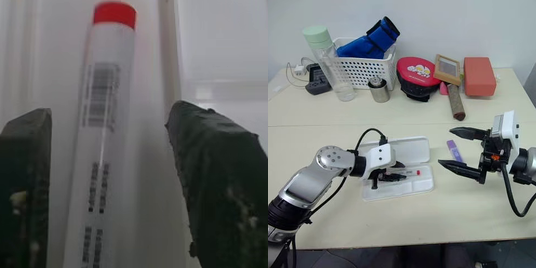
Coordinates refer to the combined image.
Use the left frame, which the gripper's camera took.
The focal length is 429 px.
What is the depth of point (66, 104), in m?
0.133
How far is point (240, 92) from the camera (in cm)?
12.7
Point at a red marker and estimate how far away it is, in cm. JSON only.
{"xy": [103, 136], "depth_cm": 11.6}
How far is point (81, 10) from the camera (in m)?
0.143
